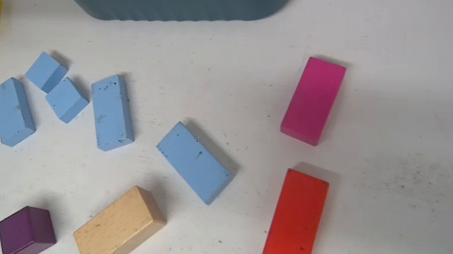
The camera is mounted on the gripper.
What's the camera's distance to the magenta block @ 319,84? About 26.5 cm.
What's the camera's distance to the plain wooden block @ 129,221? About 25.1 cm.
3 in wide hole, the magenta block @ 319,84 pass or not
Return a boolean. true
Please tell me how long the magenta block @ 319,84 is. It's about 6.2 cm long.
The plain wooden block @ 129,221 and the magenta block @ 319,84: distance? That's roughly 17.3 cm.
